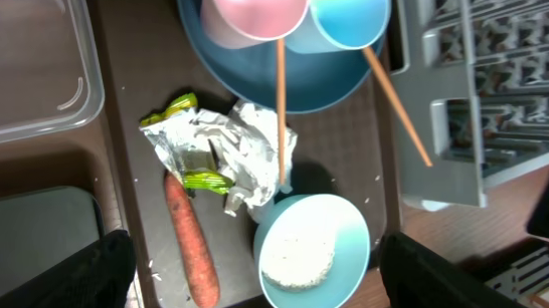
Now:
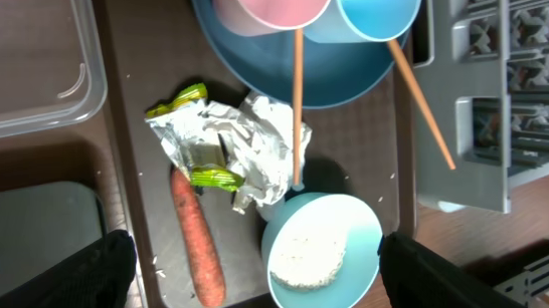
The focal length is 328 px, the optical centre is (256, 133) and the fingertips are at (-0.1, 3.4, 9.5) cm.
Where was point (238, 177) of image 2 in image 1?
[228, 180]
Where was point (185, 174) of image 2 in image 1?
[178, 178]
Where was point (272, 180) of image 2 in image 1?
[261, 182]
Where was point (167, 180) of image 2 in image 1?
[161, 184]
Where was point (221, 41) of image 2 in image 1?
[209, 54]
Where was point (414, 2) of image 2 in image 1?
[383, 14]
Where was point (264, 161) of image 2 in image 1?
[252, 163]
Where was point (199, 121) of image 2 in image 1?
[190, 129]
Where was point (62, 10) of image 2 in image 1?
[62, 29]
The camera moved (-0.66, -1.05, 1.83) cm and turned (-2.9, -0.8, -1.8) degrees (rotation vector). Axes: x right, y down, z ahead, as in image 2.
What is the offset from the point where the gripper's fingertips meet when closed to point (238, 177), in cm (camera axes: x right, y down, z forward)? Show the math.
Match in image 1: (228, 180)
Lens distortion: small
Corrected for the turn = (228, 180) rotated by (2.9, 0.8, 1.8) degrees = (232, 162)
Disparity in y = 162 - 177 = -15 px
Pixels from centre = 162 - 133 = 29 px
Depth = (focal length * move down - pixels from centre * move ahead) / disparity = (328 * (-1.05) - 29 * 1.83) / (-15) = (-344.4 - 53.07) / (-15) = -397.47 / (-15) = 26.5 cm
Right of the camera = (x - centre x) * depth / focal length = (238 - 256) * 26.5 / 328 = -1.5 cm
Down from the camera = (y - centre y) * depth / focal length = (177 - 133) * 26.5 / 328 = 3.6 cm
Offset = (right, down, depth) - fingertips = (-1.5, 3.6, 26.5) - (-0.1, 3.4, 9.5) = (-1.4, 0.2, 17.0) cm
Between the fingers? no
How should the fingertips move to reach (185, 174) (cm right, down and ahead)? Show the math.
Match in image 1: (178, 178)
Lens distortion: small
Corrected for the turn = (178, 178) rotated by (2.9, 0.8, 1.8) degrees = (182, 159)
Disparity in y = 159 - 174 = -15 px
Pixels from centre = 159 - 133 = 26 px
Depth = (focal length * move down - pixels from centre * move ahead) / disparity = (328 * (-1.05) - 26 * 1.83) / (-15) = (-344.4 - 47.58) / (-15) = -391.98 / (-15) = 26.1 cm
Right of the camera = (x - centre x) * depth / focal length = (185 - 256) * 26.1 / 328 = -5.6 cm
Down from the camera = (y - centre y) * depth / focal length = (174 - 133) * 26.1 / 328 = 3.3 cm
Offset = (right, down, depth) - fingertips = (-5.6, 3.3, 26.1) - (-0.1, 3.4, 9.5) = (-5.5, -0.1, 16.6) cm
Between the fingers? no
